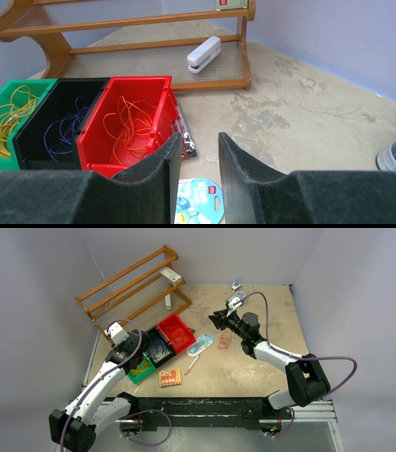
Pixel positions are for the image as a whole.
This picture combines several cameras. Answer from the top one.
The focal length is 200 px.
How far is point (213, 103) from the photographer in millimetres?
433

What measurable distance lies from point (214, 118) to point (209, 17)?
0.186 meters

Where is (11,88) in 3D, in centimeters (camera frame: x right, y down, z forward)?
(-39.6, -5.7, 41.8)

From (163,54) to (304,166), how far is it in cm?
42.6

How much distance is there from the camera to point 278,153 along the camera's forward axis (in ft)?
1.158

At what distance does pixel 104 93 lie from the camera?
1.161ft

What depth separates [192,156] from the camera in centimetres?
35.9

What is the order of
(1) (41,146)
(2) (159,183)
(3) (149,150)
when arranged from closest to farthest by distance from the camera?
1. (2) (159,183)
2. (3) (149,150)
3. (1) (41,146)

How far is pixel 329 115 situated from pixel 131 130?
15.08 inches

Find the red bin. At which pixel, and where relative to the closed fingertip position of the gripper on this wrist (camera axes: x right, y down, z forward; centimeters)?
[136,82], offset (-11.8, -7.6, 21.9)

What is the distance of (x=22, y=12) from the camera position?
43.2cm

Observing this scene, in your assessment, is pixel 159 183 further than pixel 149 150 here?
No

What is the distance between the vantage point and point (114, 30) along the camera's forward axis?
0.656 meters

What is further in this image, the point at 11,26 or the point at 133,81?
the point at 11,26

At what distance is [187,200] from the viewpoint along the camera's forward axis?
1.045 ft

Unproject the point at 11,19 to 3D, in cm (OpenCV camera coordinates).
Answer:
(-38.7, -19.5, 40.9)

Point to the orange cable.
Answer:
(131, 123)

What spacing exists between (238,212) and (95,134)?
0.318 m

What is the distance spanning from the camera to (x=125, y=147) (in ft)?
1.226
